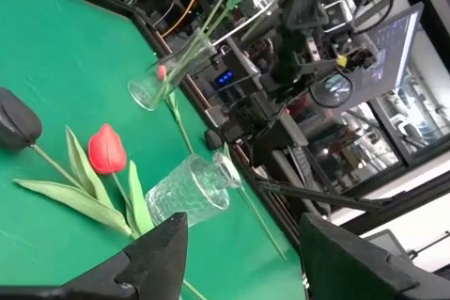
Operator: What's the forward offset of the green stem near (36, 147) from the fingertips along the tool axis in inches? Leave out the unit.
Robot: 5.7
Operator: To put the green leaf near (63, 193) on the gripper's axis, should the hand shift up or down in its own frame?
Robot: down
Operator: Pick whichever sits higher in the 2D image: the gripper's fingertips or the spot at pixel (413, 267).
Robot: the gripper's fingertips
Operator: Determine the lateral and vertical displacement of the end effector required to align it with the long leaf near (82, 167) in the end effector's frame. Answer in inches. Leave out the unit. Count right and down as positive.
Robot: -4.7, 1.2
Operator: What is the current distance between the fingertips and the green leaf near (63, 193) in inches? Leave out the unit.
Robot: 7.3
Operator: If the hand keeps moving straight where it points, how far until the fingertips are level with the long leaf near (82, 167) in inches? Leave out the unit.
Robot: 6.0
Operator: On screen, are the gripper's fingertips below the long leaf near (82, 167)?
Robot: yep
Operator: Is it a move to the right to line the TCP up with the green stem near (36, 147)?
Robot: nope
